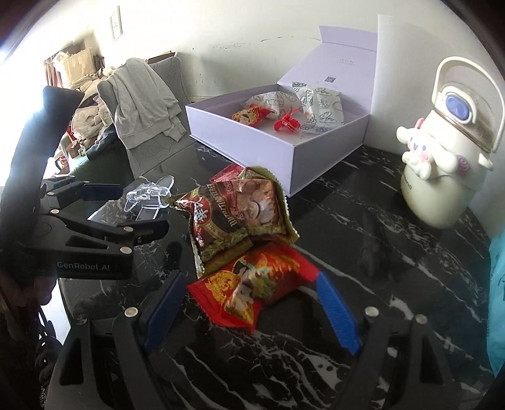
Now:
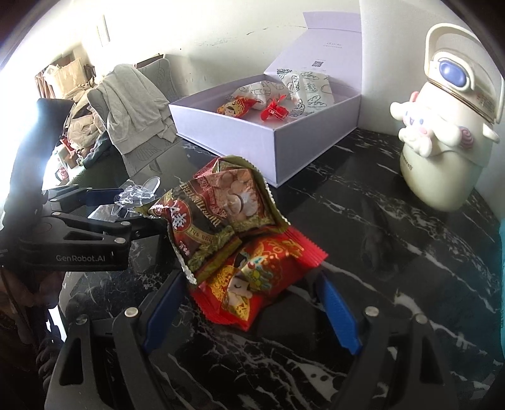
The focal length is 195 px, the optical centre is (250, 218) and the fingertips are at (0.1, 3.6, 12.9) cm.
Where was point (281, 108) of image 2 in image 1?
[294, 120]
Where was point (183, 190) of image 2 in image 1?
[209, 190]
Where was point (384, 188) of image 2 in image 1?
[385, 204]
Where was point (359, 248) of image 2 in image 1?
[356, 257]
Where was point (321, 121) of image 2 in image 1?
[333, 138]
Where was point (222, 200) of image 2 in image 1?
[243, 204]
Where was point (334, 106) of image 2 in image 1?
[345, 125]
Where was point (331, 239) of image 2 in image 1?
[334, 247]
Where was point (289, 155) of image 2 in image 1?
[303, 168]
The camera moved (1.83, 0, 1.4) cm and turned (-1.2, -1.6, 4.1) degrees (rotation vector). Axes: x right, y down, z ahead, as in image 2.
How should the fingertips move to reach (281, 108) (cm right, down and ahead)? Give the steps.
Same point in image 1: (294, 120)
Lens distortion: noticeable, but triangulation still works here
Corrected for the turn = (294, 120) rotated by (1.2, 1.6, -4.1) degrees = (293, 111)
Disparity in x = 293 - 281 = 12 px
Pixels from centre = 293 - 250 = 43 px
Depth = (focal length * move right - pixels from centre * move ahead) / disparity = (195 * 1.83 - 43 * 1.4) / 12 = (356.85 - 60.2) / 12 = 296.65 / 12 = 24.7 cm
Right of the camera: about 4.5 cm
Down from the camera: about -16.0 cm
From the fingertips = (right, down, depth) - fingertips = (4.5, -16.0, 24.7) - (0.1, 3.6, 12.9) = (4.4, -19.6, 11.8) cm
Between the fingers? no
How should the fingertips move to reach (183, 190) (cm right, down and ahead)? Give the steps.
Same point in image 1: (209, 190)
Lens distortion: too large to triangulate
Depth by eye: about 13.1 cm
Right of the camera: about -4.8 cm
Down from the camera: about -2.0 cm
From the fingertips = (right, down, depth) - fingertips = (-4.8, -2.0, 13.1) - (0.1, 3.6, 12.9) = (-4.9, -5.6, 0.2) cm
Between the fingers? no
